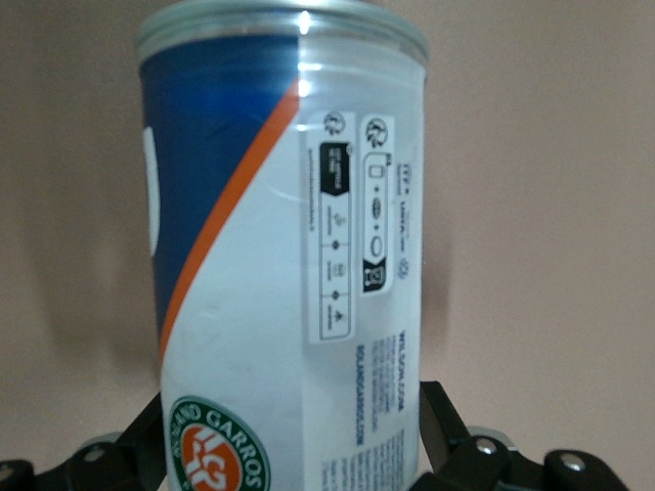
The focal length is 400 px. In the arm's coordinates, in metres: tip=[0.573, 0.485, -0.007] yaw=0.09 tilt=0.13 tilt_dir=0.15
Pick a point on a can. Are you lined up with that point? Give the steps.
Can: at (282, 104)
Spot straight below the gripper: (303, 391)
Offset right in the picture ≈ -0.007 m
Offset up in the picture ≈ 0.098 m
Picture right, in the arm's axes = (cos(yaw), sin(yaw)) = (cos(0.09), sin(0.09)) = (0.996, 0.090)
Picture up, in the arm's axes = (-sin(yaw), cos(yaw)) = (-0.090, 0.996)
Move = offset right × picture right + offset up × picture up = -0.007 × (0.996, 0.090) + 0.098 × (-0.090, 0.996) = (-0.016, 0.097) m
Target = tip + move = (0.573, 0.485) + (-0.016, 0.097) = (0.557, 0.582) m
Distance to move = √((-0.016)² + 0.097²) = 0.098 m
Lined up (within 0.02 m)? 0.098 ≥ 0.02, so no
